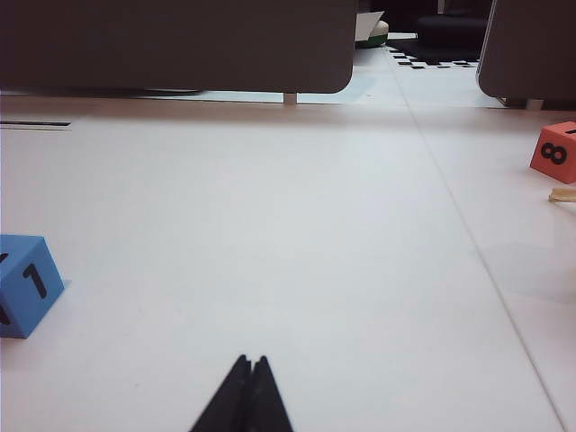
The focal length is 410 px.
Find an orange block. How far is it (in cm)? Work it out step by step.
Location: (553, 151)
Opposite edges: (553, 124), (553, 177)
Span in the image = 177 - 124 = 53 px
True span ≈ 6.1 cm
Distance from the camera = focal length · true span / span in the image = 410 · 6.1 / 53 = 47.2 cm
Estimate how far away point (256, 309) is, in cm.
30.1
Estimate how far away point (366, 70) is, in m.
0.896
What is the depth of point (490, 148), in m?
0.544
